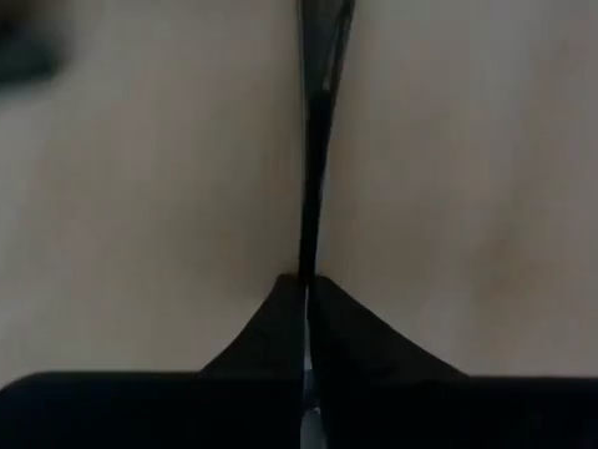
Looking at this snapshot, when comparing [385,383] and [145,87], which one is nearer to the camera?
[385,383]

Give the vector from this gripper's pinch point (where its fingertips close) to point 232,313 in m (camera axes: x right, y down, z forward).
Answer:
(-0.021, 0.004, 0.000)

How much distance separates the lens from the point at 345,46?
97 millimetres

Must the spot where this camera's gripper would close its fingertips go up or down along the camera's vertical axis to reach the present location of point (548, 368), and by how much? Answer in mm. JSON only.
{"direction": "down", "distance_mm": 22}

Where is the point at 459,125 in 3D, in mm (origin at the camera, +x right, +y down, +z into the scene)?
(40, -25, 103)

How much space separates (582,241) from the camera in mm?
114

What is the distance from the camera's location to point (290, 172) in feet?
0.336

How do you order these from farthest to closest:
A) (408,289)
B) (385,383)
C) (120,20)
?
(408,289) → (120,20) → (385,383)

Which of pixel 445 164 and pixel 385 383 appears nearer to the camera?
pixel 385 383

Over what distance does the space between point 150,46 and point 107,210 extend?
0.041m

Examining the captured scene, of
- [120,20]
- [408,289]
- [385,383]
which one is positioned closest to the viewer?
[385,383]

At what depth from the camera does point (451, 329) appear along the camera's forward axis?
0.117 m

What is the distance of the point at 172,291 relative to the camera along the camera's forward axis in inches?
4.22

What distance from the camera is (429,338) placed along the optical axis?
11.7 centimetres

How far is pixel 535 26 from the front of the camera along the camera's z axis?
3.92 inches

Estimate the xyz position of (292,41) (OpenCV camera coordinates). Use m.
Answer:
(-0.002, -0.043, 0.095)

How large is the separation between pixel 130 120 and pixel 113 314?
0.053 m

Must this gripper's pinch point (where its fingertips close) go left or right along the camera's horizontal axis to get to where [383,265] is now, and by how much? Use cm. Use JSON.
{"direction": "right", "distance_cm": 2.0}

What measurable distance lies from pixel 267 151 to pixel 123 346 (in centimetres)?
6.7

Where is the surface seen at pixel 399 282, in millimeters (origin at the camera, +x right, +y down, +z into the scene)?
(27, 16, 112)

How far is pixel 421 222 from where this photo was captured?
109mm

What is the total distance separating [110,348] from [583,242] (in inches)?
5.27

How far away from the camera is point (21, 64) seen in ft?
0.298

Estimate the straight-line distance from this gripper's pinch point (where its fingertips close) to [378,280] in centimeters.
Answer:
1.9

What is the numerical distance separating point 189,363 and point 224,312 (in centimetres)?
1.9

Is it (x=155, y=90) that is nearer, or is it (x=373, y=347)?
(x=373, y=347)

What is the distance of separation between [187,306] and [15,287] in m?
0.047
